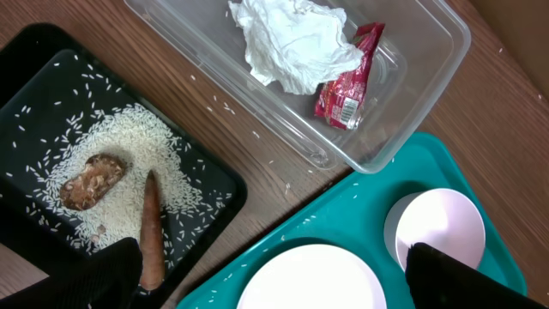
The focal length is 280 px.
I'd like the distance from the camera to the spot at (106, 52). Use centimeters. Round it. Just the number.
31
Nearer to camera: the spot at (442, 156), or the spot at (171, 89)?
spot at (171, 89)
What distance separates the spot at (303, 91) from the spot at (361, 259) in centimeters? Round it. Just the number.
21
Q: distance between the spot at (135, 281) and the spot at (106, 52) in centimeters? Round it. Just the number.
30
How far does the camera sit from the spot at (135, 281) in centimeters? Round it. Just the number.
9
Looking at this photo, what's the depth of the spot at (274, 261) in centimeters? Round it. Just the number.
32
